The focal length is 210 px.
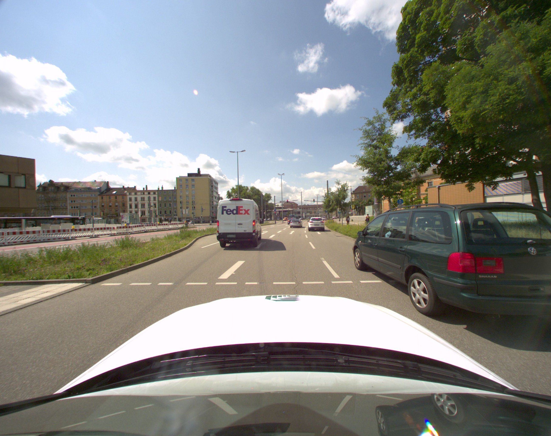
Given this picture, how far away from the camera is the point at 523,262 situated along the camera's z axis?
2211mm

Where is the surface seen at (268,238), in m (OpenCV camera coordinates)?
(-0.85, 1.66, 15.78)

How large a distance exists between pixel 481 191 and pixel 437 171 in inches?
551

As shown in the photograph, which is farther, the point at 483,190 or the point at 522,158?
the point at 483,190

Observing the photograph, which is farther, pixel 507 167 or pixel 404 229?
pixel 507 167

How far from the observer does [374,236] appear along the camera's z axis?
5.13m

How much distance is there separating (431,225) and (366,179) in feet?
25.7

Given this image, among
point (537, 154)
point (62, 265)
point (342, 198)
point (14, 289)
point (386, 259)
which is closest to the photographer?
point (386, 259)

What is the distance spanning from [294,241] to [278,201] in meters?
40.7

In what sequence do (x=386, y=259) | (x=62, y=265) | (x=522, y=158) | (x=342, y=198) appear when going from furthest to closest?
(x=342, y=198) → (x=522, y=158) → (x=62, y=265) → (x=386, y=259)

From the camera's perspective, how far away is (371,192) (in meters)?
10.1

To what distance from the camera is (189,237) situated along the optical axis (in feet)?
51.2

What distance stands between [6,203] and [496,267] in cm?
3145

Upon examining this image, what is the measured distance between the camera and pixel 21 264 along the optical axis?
20.0 ft

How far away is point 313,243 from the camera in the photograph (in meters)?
12.6

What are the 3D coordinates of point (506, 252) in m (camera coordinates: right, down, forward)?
(2.45, 0.38, 2.22)

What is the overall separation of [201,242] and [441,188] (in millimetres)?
29914

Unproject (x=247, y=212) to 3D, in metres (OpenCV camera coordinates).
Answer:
(-1.58, -0.21, 10.11)

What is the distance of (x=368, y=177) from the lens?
38.5ft

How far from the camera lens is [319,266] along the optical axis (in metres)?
6.66

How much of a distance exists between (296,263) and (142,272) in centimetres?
471

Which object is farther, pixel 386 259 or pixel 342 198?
pixel 342 198

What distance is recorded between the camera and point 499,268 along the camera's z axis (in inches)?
89.2
